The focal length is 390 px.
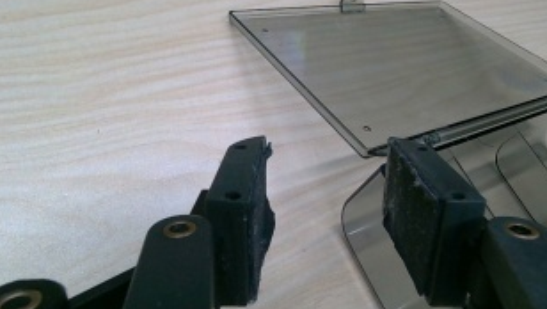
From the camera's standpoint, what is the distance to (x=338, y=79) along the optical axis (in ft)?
0.73

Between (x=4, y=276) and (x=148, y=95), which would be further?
(x=148, y=95)

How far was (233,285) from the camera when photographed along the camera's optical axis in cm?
8.4

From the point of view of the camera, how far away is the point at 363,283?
0.16 metres

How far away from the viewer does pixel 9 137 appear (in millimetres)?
152

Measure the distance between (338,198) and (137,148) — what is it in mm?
91

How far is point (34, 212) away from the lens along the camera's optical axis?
14.1cm

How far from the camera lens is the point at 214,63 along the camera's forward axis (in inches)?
7.90

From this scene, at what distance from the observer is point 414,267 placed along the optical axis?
0.09m

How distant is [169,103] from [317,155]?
0.07 meters

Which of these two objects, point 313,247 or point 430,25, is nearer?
point 313,247

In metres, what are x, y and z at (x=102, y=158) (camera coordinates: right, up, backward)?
(-0.067, -0.002, -0.158)

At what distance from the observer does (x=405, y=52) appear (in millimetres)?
256

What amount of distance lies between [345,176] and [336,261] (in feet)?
0.14

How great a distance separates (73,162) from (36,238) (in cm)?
3.2

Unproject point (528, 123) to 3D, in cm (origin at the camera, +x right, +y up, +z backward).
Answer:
(17.3, 2.1, -25.0)

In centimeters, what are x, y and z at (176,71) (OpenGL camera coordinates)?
(-4.6, 4.0, -19.1)

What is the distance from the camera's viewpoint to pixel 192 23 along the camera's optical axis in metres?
0.21

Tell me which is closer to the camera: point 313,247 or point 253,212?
point 253,212

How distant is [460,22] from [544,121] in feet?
0.34

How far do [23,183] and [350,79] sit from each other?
6.57 inches

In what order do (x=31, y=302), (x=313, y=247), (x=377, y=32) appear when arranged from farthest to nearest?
(x=377, y=32)
(x=313, y=247)
(x=31, y=302)

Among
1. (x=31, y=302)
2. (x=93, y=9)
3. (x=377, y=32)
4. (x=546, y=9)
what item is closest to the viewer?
(x=31, y=302)
